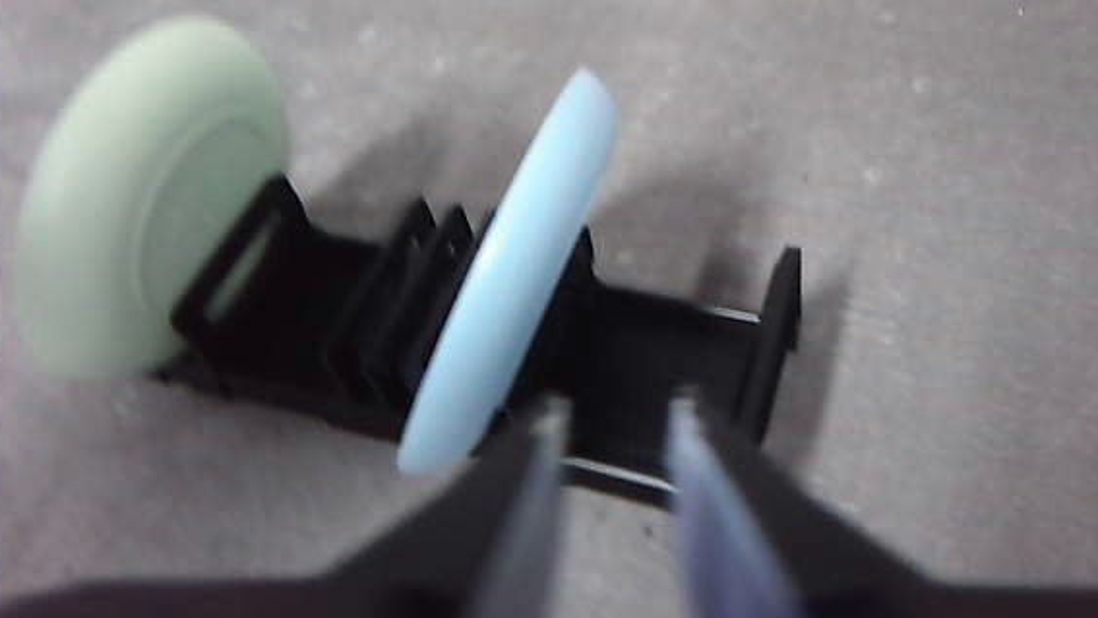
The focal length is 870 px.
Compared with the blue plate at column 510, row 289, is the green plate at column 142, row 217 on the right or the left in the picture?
left
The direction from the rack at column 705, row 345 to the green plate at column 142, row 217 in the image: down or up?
up
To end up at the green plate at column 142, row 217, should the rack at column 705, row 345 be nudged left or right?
left
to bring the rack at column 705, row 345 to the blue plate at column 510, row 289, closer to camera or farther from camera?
closer
